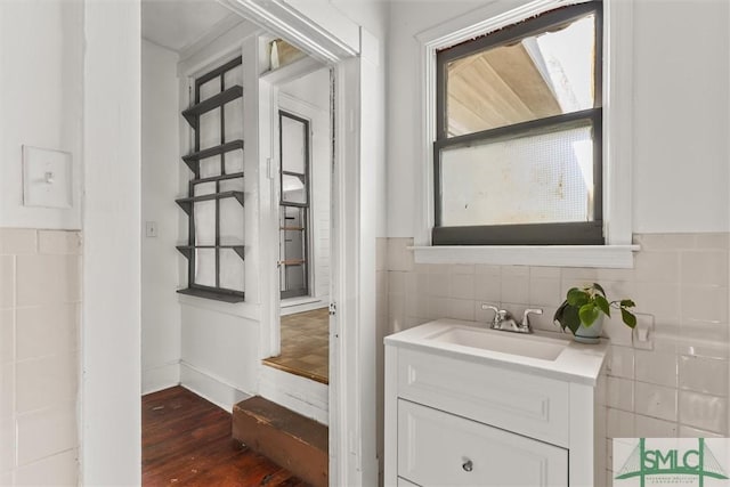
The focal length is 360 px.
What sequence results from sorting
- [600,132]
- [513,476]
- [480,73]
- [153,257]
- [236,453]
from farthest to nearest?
[153,257], [236,453], [480,73], [600,132], [513,476]

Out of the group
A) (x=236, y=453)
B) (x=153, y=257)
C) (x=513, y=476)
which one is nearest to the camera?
(x=513, y=476)

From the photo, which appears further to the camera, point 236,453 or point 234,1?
point 236,453

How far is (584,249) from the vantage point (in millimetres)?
1293

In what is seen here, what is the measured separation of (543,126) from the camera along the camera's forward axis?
1443 millimetres

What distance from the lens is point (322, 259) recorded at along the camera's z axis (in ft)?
11.9

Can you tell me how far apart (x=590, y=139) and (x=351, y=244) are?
1027mm

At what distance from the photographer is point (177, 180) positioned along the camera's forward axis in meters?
2.94

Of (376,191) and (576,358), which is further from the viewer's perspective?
(376,191)

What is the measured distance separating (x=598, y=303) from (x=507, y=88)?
38.3 inches

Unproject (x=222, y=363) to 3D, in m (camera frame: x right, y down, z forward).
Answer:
(-1.01, 0.85, 2.56)

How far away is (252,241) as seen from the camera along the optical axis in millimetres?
2426

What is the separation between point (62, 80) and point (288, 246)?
2673 mm

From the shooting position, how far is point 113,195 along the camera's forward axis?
0.82m

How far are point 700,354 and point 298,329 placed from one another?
97.4 inches

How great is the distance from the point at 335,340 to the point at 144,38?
8.88 feet

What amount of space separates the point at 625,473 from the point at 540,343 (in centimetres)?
50

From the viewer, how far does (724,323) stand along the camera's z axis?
3.53ft

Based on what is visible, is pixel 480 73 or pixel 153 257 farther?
pixel 153 257

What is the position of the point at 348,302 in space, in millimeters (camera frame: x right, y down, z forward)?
(-75, 268, 1624)

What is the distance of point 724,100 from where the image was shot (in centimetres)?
107

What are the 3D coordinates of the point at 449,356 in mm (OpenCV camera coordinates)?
(285, 379, 1208)

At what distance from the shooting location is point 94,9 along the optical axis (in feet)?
2.59
